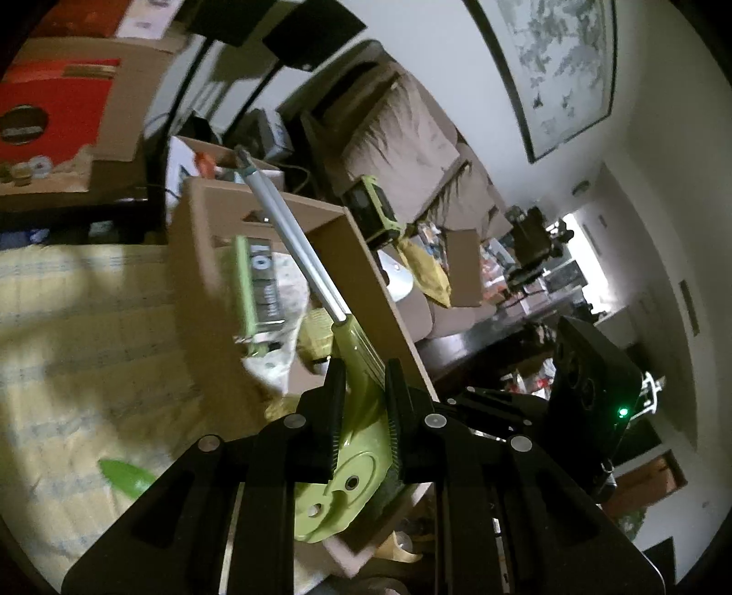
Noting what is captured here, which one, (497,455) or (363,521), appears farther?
(363,521)

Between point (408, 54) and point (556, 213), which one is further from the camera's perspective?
point (556, 213)

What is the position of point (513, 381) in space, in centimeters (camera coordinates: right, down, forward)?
(99.9, 56.9, 162.9)

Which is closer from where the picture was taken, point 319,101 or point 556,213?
point 319,101

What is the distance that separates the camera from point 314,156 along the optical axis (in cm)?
69.0

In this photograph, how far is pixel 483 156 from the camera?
4.971ft

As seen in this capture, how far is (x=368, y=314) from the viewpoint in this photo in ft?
1.213

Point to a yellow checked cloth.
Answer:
(92,330)

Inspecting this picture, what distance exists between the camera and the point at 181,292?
221 millimetres

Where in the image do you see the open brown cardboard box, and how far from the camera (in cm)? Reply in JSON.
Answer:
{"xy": [362, 270], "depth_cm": 37.1}

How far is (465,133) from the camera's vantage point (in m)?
1.254

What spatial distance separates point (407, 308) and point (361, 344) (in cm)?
89.3

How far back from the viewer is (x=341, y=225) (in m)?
0.381

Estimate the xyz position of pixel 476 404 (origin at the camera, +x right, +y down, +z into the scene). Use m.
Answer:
(0.086, 0.081, 0.190)

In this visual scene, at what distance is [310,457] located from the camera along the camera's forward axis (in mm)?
63

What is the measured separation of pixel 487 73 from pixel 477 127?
1.181 feet

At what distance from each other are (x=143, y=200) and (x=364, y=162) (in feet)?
1.996

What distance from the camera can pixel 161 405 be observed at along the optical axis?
18.3cm

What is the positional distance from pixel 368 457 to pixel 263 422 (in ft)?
0.303
